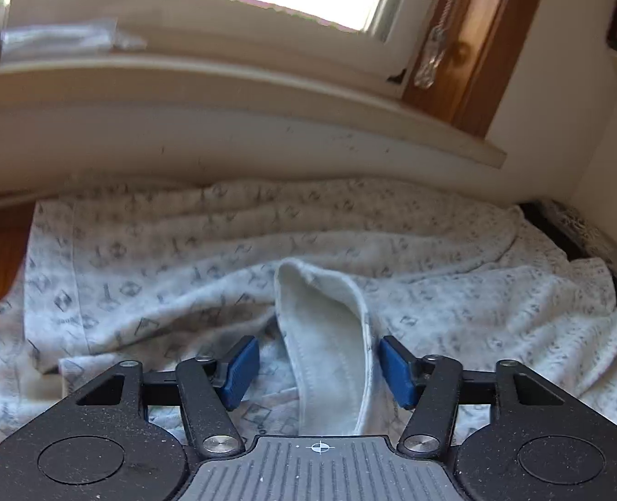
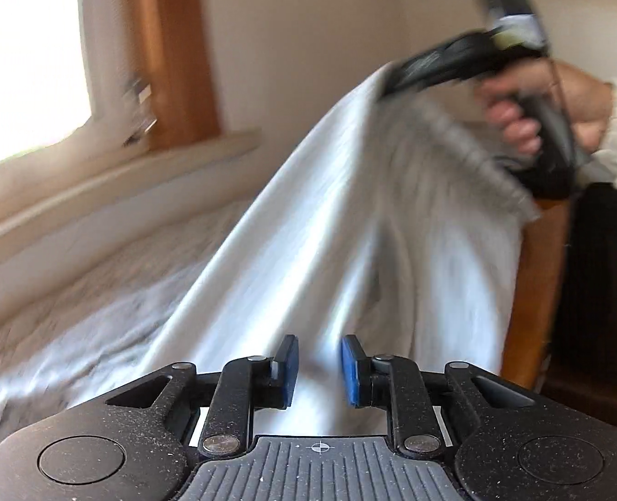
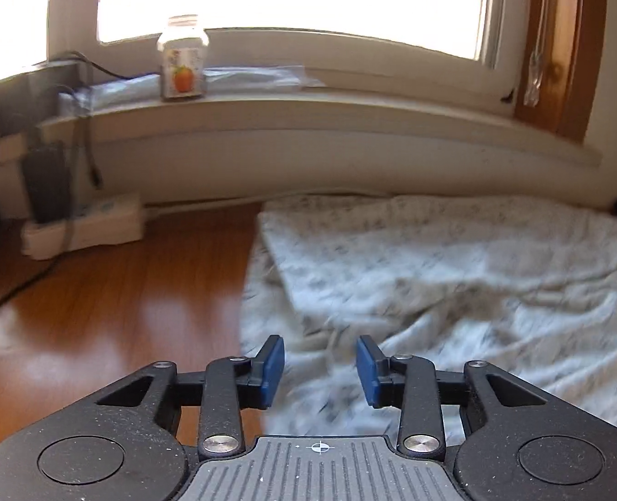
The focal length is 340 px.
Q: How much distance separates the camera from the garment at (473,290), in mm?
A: 235
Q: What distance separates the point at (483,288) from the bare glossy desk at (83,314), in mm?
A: 298
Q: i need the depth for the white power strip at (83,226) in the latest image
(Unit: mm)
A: 251
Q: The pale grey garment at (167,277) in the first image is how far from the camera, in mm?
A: 190
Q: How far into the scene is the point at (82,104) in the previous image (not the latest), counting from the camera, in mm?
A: 394
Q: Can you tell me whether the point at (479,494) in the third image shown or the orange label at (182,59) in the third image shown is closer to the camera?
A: point at (479,494) in the third image shown
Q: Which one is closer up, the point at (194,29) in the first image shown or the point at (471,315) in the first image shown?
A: point at (471,315) in the first image shown
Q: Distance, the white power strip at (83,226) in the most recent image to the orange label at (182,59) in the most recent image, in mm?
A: 168
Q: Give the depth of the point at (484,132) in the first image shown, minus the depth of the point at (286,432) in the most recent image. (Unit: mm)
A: 261
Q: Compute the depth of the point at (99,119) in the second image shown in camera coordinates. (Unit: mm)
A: 404
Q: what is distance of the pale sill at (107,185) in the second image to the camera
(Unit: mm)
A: 325
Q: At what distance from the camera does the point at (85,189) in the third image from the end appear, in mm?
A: 229
